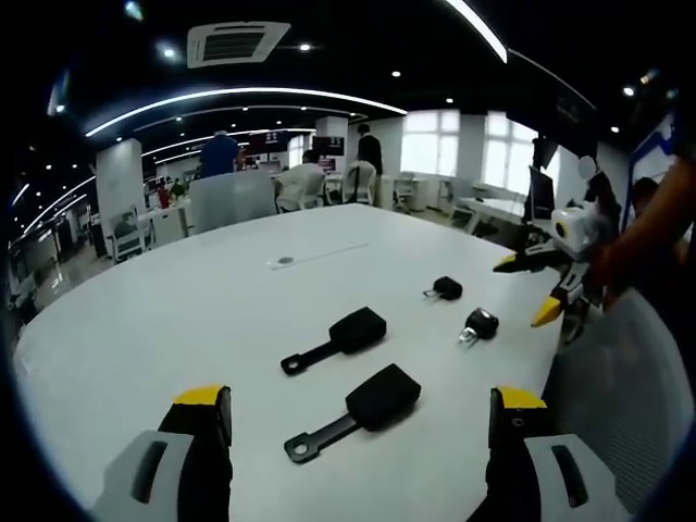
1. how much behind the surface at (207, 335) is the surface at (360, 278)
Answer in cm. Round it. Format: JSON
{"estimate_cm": 18}
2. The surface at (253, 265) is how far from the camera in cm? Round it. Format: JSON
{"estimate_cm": 55}
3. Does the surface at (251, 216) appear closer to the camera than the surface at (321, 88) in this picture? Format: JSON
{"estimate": true}
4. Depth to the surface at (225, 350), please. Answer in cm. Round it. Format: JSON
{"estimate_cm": 29}
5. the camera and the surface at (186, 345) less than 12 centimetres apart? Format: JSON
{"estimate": false}
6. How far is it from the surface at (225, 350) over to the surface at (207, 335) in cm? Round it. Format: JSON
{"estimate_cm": 6}
